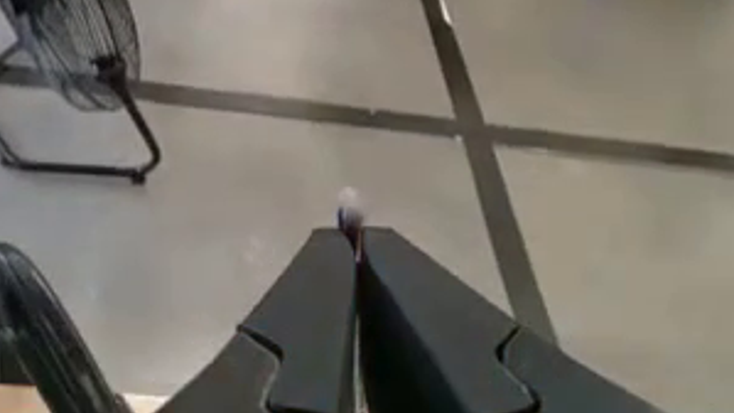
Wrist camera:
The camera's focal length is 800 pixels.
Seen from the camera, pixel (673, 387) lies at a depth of 1.5 m.
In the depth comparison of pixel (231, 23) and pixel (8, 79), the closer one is pixel (8, 79).
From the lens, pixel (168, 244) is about 1.4 m away.
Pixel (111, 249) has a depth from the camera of 1.4 m.
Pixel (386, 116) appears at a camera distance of 1.9 m.
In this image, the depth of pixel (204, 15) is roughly 2.0 m.
